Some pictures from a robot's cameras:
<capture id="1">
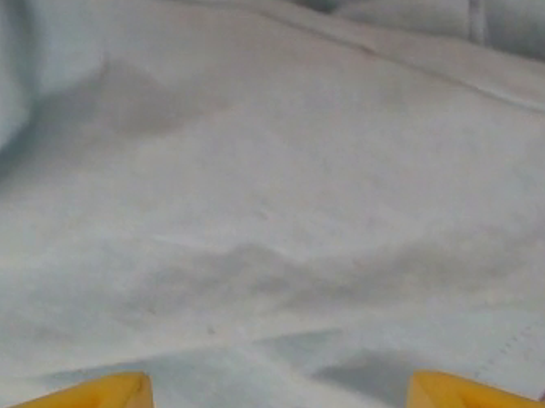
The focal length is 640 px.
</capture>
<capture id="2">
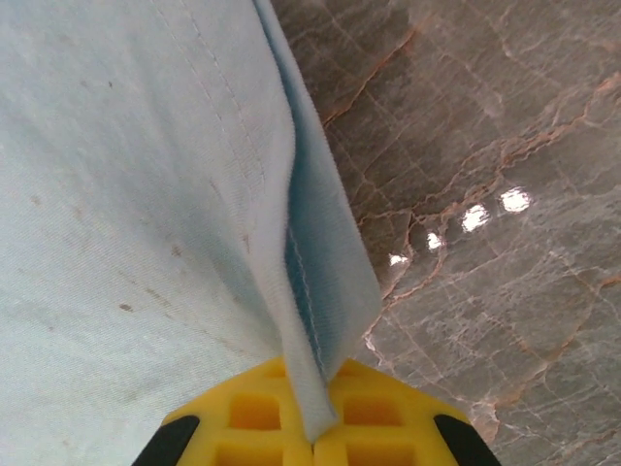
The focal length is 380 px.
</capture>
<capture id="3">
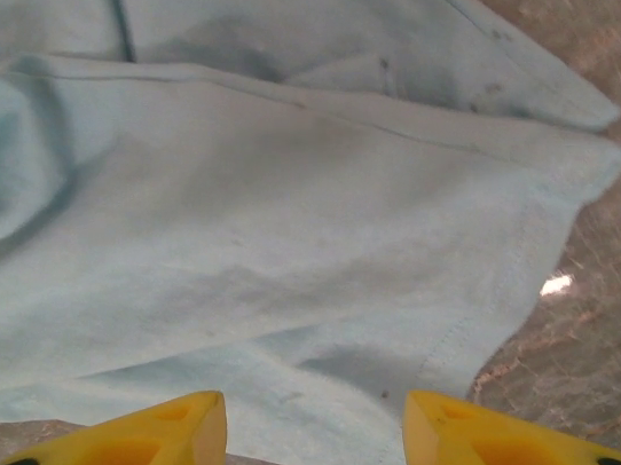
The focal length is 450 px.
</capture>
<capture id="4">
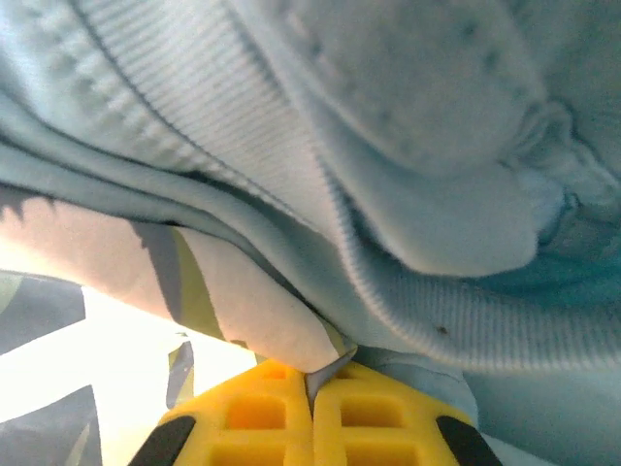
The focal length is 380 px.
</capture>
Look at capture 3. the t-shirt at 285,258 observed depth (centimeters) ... 14.4
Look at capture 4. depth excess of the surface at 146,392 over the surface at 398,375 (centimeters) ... 4.0
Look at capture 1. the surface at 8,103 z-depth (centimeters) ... 15.3
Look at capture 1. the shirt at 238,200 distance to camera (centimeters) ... 15.4
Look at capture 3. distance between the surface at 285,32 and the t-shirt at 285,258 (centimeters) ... 7.2
